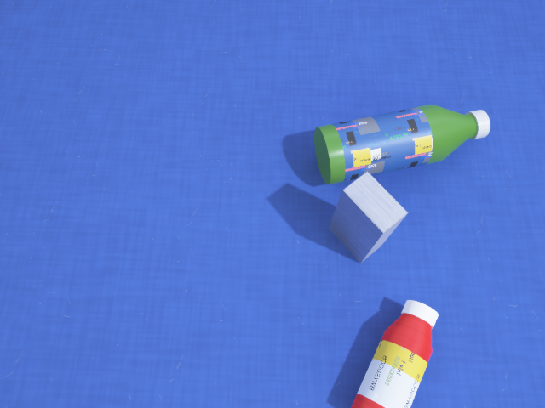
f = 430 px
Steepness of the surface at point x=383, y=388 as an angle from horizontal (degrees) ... 21
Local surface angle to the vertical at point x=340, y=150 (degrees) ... 68
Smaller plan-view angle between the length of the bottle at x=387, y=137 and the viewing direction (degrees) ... 78
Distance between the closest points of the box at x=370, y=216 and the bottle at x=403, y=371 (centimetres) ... 5.5
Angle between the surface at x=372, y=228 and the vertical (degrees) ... 1
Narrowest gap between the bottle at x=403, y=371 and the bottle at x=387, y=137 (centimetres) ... 13.0
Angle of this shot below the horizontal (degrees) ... 68
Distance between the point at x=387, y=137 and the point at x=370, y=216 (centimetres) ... 11.1
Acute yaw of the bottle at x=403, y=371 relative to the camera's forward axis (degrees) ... 30
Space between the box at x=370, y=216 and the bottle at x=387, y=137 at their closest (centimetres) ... 2.5
